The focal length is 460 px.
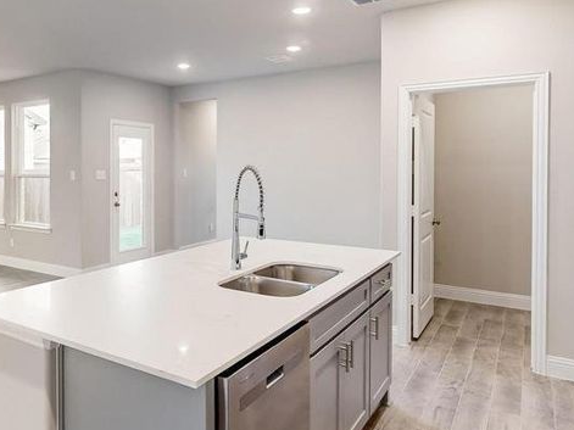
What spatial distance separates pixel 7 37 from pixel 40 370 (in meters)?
3.90

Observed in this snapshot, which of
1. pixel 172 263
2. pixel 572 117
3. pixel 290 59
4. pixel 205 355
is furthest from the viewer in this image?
pixel 290 59

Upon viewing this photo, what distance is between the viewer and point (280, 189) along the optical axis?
6334mm

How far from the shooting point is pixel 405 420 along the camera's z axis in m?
2.86

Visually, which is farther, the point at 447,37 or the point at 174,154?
the point at 174,154

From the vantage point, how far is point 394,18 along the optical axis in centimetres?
372

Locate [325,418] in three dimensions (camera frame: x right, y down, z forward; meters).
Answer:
(0.15, 0.86, 2.09)

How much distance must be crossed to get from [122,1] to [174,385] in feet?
10.0

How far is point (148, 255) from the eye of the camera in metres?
6.90

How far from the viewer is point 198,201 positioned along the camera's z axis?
25.9ft

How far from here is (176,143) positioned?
7.30 meters

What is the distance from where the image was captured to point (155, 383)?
4.56ft

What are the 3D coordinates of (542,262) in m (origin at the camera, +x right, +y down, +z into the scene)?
(1.76, 0.31, 3.45)

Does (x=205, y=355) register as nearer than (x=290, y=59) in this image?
Yes

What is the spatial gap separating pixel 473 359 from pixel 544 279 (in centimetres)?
82

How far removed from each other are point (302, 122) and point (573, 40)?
3.41 meters

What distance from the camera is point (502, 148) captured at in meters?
5.06

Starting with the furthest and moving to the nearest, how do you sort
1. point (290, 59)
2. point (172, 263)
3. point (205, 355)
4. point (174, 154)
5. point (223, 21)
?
point (174, 154) > point (290, 59) > point (223, 21) > point (172, 263) > point (205, 355)

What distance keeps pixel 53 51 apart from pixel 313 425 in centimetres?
469

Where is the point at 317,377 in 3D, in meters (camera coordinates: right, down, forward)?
(0.11, 0.65, 1.98)

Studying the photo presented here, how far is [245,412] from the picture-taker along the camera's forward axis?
1.46 m

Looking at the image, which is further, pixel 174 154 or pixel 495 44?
pixel 174 154

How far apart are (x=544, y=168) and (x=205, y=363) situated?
2.99 m
